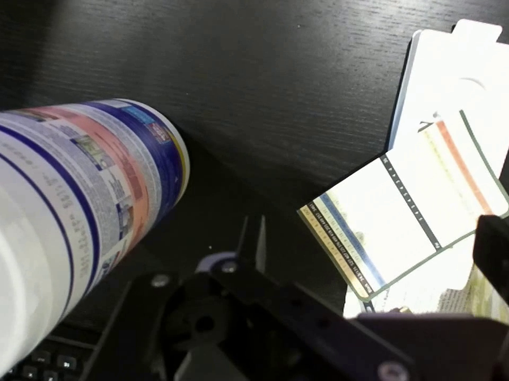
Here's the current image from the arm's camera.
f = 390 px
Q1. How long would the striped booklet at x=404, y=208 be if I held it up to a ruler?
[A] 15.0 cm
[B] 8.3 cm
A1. [A] 15.0 cm

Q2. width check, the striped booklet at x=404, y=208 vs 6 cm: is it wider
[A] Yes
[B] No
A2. [A] Yes

